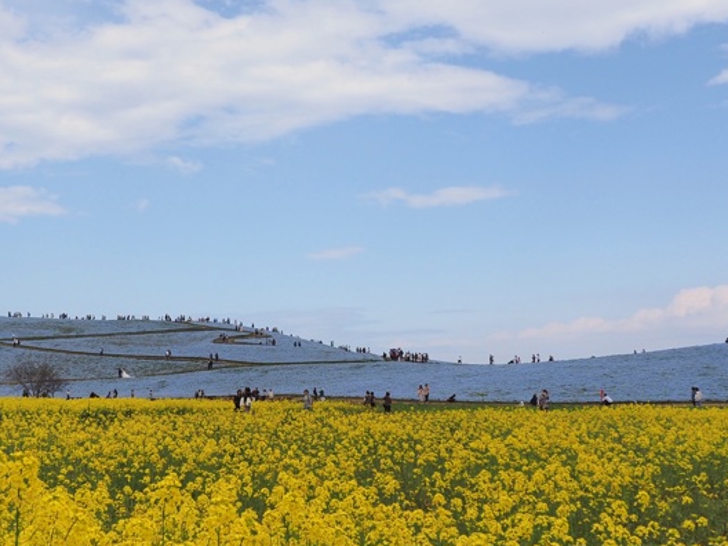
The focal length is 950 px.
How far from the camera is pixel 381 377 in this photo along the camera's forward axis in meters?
80.6

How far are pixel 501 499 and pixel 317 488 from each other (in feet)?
8.96

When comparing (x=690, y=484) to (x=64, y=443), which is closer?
(x=690, y=484)

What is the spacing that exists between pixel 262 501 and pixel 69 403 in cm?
2576

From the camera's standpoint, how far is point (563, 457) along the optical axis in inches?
853

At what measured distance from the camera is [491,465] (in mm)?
21185

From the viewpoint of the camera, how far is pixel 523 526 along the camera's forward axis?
485 inches

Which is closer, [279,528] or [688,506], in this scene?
[279,528]

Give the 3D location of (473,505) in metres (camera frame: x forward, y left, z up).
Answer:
(15.18, -1.69, -3.66)

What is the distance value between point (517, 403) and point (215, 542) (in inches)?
1847

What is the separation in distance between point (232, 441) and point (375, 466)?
4.76 meters

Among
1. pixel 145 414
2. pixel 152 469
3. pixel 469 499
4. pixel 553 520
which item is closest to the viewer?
pixel 553 520

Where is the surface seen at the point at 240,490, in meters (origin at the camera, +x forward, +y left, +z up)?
(17.41, 2.30, -4.04)

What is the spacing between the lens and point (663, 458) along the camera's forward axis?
21.8 m

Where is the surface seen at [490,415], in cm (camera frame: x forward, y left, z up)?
(3178, -407, -470)

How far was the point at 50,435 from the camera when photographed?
83.7 feet

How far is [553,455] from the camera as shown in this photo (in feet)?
70.7

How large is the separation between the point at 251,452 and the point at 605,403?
31.1m

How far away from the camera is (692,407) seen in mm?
43231

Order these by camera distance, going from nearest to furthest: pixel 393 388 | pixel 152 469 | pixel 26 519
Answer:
pixel 26 519 < pixel 152 469 < pixel 393 388

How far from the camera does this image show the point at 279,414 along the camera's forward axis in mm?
33675

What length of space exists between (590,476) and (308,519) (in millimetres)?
11575

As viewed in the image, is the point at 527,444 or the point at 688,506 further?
the point at 527,444
